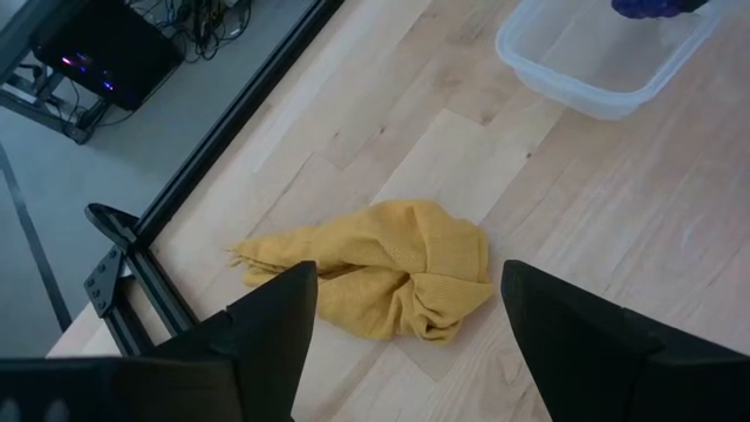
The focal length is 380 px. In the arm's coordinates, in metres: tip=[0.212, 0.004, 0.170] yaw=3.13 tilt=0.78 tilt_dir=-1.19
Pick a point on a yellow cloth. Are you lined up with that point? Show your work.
Yellow cloth: at (387, 270)
Spot straight below the gripper: (484, 326)
Error right in the picture ≈ -0.057 m
Error up in the picture ≈ 0.037 m
Picture right, in the arm's axes = (cos(yaw), sin(yaw)) = (cos(3.13), sin(3.13)) = (-1.000, 0.012)
Picture up, in the arm's axes = (-sin(yaw), cos(yaw)) = (-0.012, -1.000)
Move = error right × picture right + error up × picture up = -0.057 × (-1.000, 0.012) + 0.037 × (-0.012, -1.000) = (0.057, -0.038) m
Target = tip + move = (0.212, 0.004) + (0.057, -0.038) = (0.269, -0.034) m
Length of the move = √(0.057² + (-0.038)²) = 0.069 m
Lined up (within 0.02 m)? 0.069 ≥ 0.02, so no
